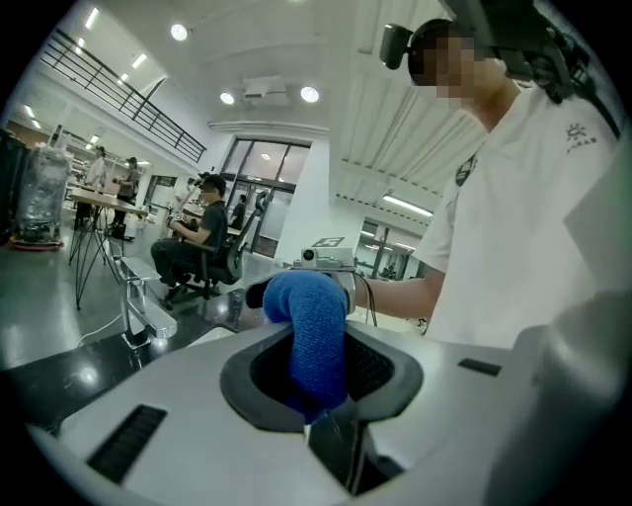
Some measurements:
Judge whether pixel (287, 169) lies more than 10m away from the camera.
no

distance camera pixel (413, 156)
I need it in metres. Use a full sentence.
Pixel (413, 156) has a depth from the camera of 1.78m.

How far is pixel (349, 222) from me, looking through this camera, in metres? Use a full sentence.
Pixel (349, 222) sits 4.54m from the camera.

Measure pixel (432, 151) to pixel (353, 233), straight line. I need it in metres. Use a full sentence.
Measured point to point, pixel (432, 151) and pixel (353, 233) are 3.17m apart.

